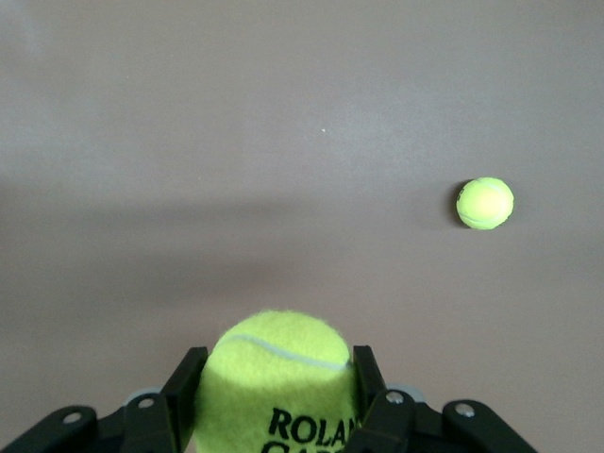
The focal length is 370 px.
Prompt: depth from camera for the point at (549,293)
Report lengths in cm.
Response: 51.8 centimetres

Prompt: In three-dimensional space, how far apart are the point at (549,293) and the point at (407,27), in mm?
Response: 418 millimetres

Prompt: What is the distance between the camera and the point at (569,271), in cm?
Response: 51.2 centimetres

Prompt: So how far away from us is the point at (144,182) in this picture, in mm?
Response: 507 millimetres

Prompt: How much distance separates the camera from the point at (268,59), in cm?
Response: 47.8 centimetres

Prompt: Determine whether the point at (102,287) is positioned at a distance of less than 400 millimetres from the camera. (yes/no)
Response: no

